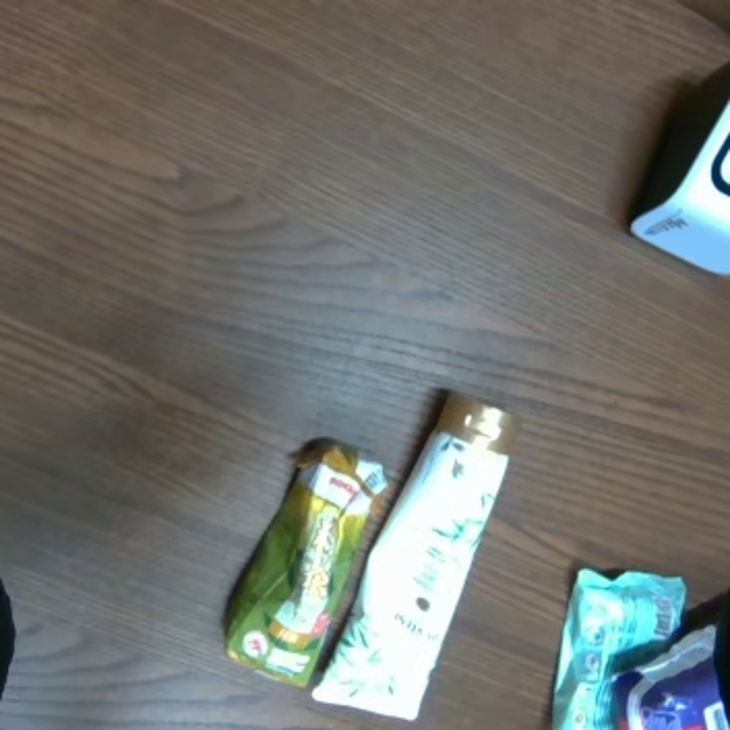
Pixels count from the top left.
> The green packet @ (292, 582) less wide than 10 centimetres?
Yes.
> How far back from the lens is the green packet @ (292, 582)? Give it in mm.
381 millimetres.
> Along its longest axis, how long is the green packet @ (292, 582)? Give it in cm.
13.6 centimetres.
